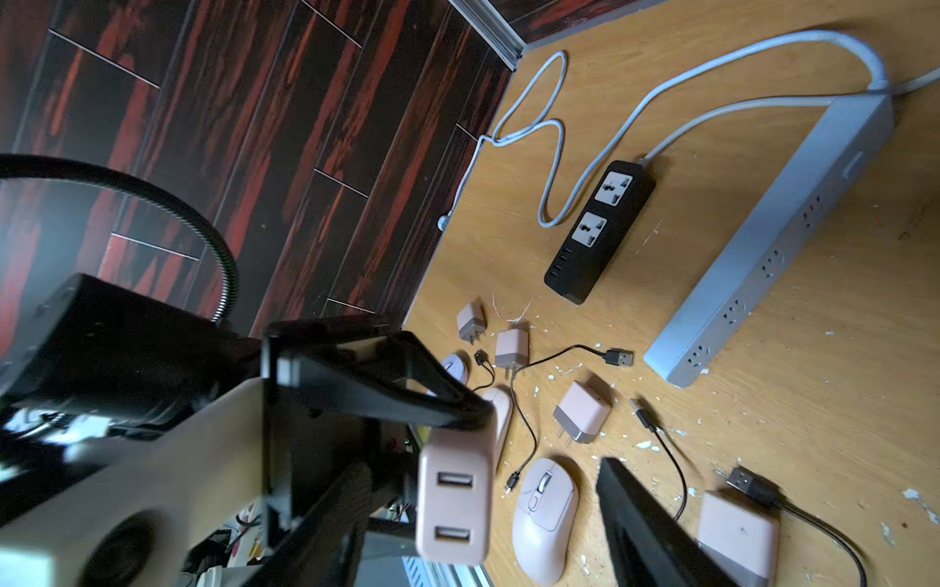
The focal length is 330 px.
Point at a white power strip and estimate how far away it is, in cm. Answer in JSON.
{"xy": [850, 133], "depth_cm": 21.9}
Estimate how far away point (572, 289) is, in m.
0.38
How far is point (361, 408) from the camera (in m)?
0.13
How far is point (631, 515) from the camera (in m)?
0.08
